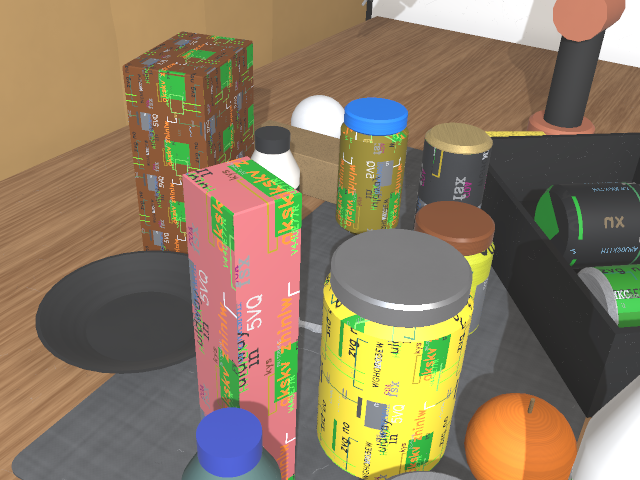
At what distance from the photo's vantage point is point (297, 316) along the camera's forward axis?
1.137ft

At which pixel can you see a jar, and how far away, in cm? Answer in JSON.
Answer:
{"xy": [371, 164], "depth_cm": 62.1}

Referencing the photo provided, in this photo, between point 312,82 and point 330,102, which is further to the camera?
point 312,82

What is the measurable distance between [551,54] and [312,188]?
666 millimetres

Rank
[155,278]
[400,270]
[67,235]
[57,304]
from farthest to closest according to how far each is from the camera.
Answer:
[67,235]
[155,278]
[57,304]
[400,270]

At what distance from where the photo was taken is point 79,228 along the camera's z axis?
0.67 m

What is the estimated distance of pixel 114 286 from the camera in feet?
1.88

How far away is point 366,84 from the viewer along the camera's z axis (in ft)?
3.38

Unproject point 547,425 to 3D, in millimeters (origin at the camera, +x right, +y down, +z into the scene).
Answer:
(129, 105, 397)

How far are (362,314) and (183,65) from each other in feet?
0.92

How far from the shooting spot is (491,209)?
0.63 m

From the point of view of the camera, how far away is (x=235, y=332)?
32.7 cm

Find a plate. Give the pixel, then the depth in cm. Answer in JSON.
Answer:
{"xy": [121, 314], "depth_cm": 55.1}

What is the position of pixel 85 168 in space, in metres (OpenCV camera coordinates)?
(-0.259, -0.079, 0.770)

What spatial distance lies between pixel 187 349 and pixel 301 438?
11.2 centimetres

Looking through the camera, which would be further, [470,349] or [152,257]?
[152,257]

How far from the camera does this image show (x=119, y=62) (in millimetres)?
876

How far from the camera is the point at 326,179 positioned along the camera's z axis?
711mm

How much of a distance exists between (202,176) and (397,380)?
6.04 inches
